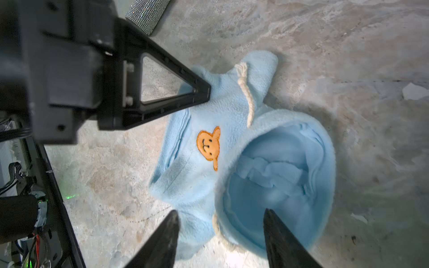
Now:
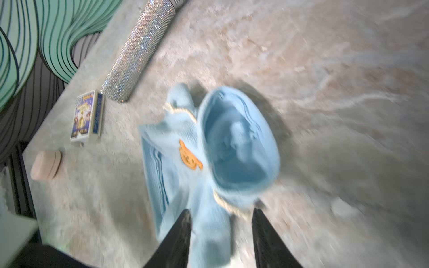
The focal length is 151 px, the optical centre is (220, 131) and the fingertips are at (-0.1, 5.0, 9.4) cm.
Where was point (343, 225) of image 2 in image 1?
[417, 107]
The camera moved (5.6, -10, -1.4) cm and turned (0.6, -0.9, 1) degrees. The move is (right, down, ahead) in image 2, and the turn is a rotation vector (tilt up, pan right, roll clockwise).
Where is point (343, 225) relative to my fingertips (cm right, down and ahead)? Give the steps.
Match in image 1: (417, 107)
Lens distortion: small
Corrected for the turn = (417, 107) rotated by (-0.6, 0.9, -1) degrees = (423, 105)
Disparity in y = 105 - 225 = -120 px
Pixels from centre = 105 - 131 = -26 px
Depth = (focal length × move down - pixels from centre × move ahead) / disparity = (151 × (-10) - (-26) × (-1.4)) / (-120) = (-1510 - 36.4) / (-120) = -1546.4 / (-120) = 12.9 cm
Right of the camera ≈ 10.5 cm
Down from the camera ≈ 7.5 cm
From the fingertips = (right, down, depth) - fingertips = (10.5, 7.5, 12.9) - (-0.1, 5.0, 9.4) = (10.6, 2.5, 3.5) cm
Between the fingers? no
